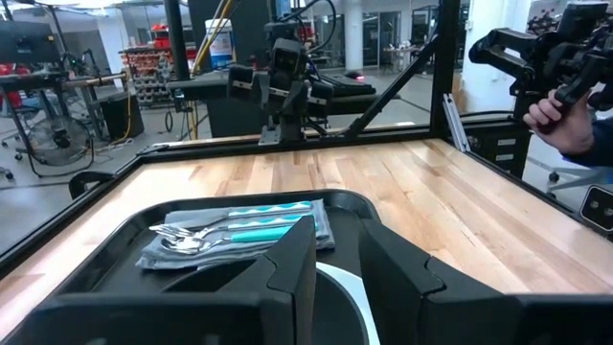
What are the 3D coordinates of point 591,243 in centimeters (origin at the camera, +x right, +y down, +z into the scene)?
(32.6, 8.0, 35.5)

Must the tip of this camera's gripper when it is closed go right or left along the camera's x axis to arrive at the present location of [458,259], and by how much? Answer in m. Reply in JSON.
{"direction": "right", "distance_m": 0.156}

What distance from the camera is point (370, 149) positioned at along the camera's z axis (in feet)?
2.317

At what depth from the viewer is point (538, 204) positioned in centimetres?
44.0

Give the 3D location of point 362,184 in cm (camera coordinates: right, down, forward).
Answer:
(9.2, 1.7, 53.9)

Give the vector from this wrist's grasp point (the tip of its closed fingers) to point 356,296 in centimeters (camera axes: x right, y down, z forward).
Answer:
(3.0, 8.4, 15.3)

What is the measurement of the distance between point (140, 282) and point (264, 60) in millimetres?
396

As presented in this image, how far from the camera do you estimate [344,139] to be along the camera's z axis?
0.738m

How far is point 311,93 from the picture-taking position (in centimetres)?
58.3

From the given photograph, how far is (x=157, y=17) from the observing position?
430.8 centimetres

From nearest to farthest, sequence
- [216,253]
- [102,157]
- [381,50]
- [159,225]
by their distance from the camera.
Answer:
1. [216,253]
2. [159,225]
3. [102,157]
4. [381,50]

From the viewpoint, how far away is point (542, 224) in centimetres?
39.4

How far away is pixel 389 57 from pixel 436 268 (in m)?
4.536

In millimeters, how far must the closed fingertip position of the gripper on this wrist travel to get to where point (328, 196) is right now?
379

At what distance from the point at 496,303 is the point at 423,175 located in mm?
546

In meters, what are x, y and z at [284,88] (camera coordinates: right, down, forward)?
(-0.043, -0.152, 0.549)

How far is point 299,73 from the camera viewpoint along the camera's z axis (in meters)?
0.544

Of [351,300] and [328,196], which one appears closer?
[351,300]

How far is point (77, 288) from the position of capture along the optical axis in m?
0.331

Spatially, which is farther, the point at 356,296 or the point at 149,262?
the point at 149,262

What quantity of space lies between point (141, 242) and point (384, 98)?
1.856ft

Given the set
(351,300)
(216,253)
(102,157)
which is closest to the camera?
(351,300)

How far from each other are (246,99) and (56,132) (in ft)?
11.281

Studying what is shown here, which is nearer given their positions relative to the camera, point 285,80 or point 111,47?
point 285,80

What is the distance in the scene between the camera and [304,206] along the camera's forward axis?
0.443 metres

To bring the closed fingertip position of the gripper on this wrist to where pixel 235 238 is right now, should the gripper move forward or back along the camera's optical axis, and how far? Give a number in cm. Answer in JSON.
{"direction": "forward", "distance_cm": 26.8}

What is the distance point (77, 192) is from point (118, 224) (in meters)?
0.178
